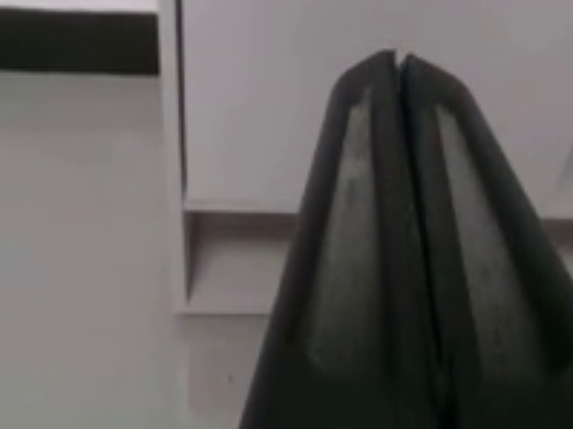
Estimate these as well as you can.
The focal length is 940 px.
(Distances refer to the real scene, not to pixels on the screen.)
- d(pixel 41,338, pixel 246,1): 36 centimetres
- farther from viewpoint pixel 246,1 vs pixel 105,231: pixel 105,231
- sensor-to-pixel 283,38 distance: 54 centimetres
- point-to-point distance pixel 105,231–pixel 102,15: 20 centimetres
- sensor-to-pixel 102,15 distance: 86 centimetres
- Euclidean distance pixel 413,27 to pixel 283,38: 8 centimetres
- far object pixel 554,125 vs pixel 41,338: pixel 41,338
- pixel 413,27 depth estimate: 54 centimetres
